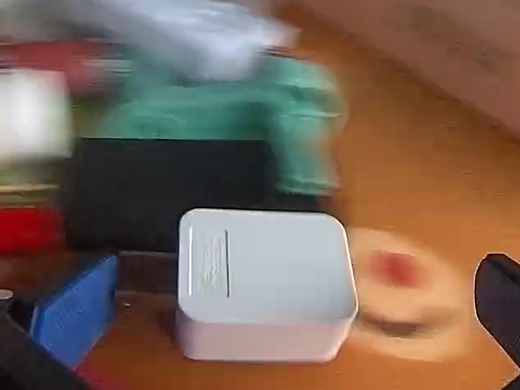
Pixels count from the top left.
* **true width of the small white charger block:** 3.5 cm.
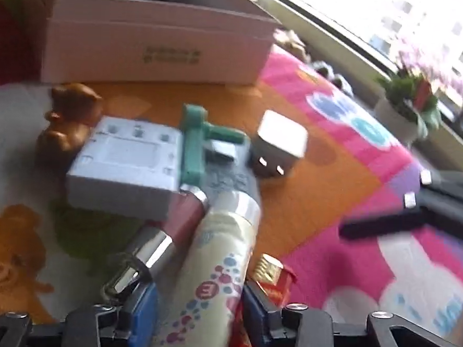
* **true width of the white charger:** 5.0 cm.
